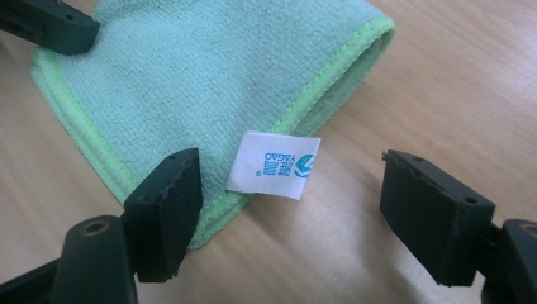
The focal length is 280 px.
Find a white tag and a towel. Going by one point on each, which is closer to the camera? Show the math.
White tag: at (272, 164), depth: about 10.0 cm
Towel: at (200, 71), depth: about 12.2 cm
Comparison: 10.0 < 12.2
Answer: white tag
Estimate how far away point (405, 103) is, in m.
0.125
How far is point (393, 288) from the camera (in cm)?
9.4
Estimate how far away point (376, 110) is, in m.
0.124
